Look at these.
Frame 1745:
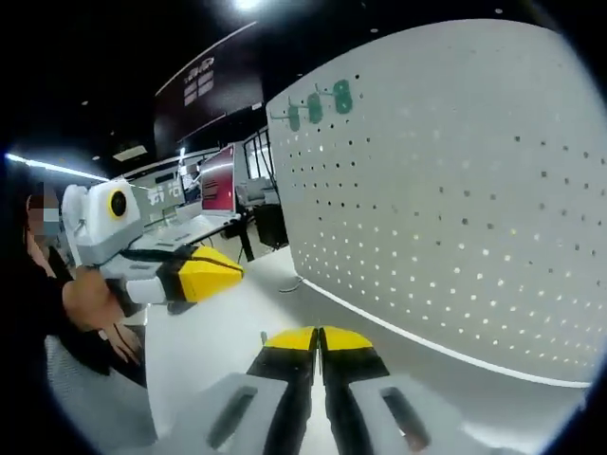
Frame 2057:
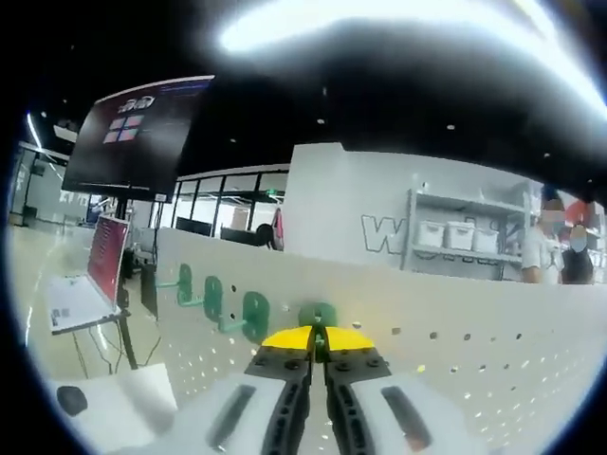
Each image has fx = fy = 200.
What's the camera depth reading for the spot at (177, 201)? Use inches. 179.7 inches
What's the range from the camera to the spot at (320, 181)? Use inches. 109.9 inches
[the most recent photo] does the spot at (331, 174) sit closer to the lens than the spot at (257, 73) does no
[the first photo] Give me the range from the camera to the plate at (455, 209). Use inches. 5.9 inches
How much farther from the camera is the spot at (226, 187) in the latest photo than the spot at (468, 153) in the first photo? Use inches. 159.6 inches
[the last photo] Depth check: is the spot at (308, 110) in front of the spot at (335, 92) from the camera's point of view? no
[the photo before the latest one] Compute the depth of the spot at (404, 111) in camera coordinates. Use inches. 6.0 inches
